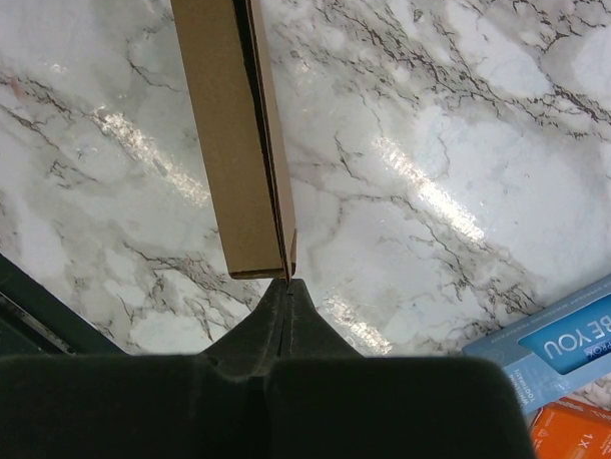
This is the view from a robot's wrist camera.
If I'm looking through this camera, how far away is the box near x=238, y=143? Measure in centimetres. Number only.

14.5

If I'm looking through this camera, how far away is the point at x=492, y=14? Measure in centimetres. Number only.

21.4

If I'm looking through this camera, how far away is the point at x=291, y=320? Measure in centimetres. Number only.

10.0

If I'm looking through this camera, how far away is the point at x=448, y=317? Measure in centimetres. Number only.

25.2

